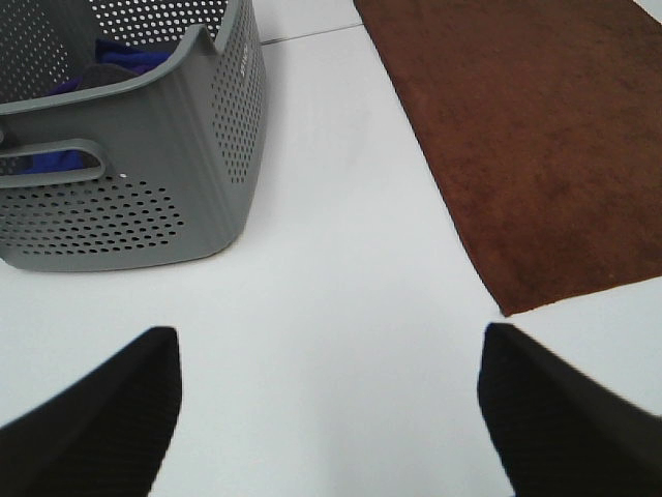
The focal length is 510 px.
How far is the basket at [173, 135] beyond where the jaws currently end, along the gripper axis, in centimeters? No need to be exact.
Still 25 centimeters.
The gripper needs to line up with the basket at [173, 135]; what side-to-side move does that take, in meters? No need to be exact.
Around 0.10 meters to the left.
